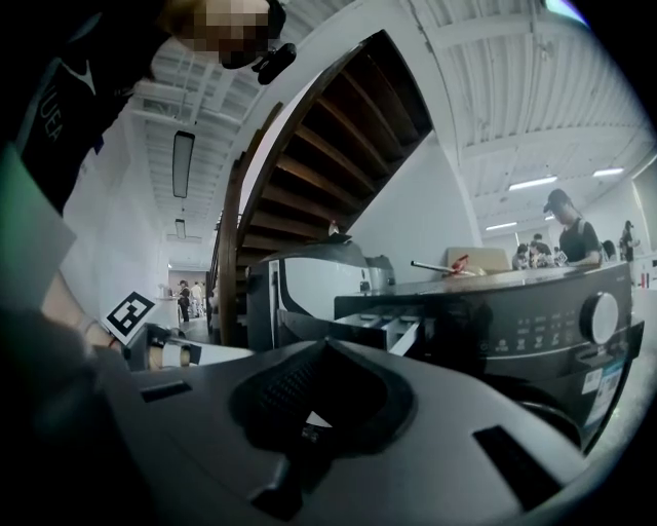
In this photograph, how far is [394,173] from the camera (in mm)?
1655

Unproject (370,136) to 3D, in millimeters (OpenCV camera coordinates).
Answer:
(418, -1291, 1269)

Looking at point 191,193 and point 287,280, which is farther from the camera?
point 191,193

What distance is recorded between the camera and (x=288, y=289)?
2.172ft

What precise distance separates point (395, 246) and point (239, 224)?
5.616 feet

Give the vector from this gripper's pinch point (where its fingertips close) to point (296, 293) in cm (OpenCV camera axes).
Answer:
(-13.1, 7.1, 53.9)

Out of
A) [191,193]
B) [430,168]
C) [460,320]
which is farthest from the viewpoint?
[191,193]

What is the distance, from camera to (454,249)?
4.265 feet

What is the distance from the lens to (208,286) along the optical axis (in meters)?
2.530

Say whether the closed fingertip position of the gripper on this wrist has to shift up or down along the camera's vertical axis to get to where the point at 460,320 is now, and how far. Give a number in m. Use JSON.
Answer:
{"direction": "down", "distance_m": 0.025}

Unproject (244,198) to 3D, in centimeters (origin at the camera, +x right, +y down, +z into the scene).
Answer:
(-89.6, -70.3, 146.8)

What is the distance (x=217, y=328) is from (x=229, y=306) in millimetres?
477

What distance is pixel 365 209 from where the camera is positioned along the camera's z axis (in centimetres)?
193.0

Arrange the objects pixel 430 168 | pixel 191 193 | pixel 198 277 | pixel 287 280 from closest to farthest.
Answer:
pixel 287 280
pixel 430 168
pixel 191 193
pixel 198 277

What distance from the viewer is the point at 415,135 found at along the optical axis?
4.417 ft

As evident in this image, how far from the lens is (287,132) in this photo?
2.942 feet

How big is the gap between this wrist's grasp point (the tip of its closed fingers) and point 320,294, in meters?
0.513

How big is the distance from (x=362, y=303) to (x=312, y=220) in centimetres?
159.2

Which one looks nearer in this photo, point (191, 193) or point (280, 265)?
point (280, 265)

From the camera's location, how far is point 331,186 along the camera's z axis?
4.908 ft

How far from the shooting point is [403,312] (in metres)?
0.230

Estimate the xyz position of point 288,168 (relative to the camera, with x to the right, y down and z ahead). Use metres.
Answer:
(-0.318, -0.766, 1.108)

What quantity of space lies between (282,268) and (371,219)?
60.59 inches

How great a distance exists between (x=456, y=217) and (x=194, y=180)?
3627mm

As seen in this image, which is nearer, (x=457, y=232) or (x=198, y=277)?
(x=457, y=232)

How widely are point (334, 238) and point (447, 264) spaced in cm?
126.4

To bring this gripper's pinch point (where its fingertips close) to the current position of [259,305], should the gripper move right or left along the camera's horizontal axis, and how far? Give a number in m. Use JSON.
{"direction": "left", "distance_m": 0.358}
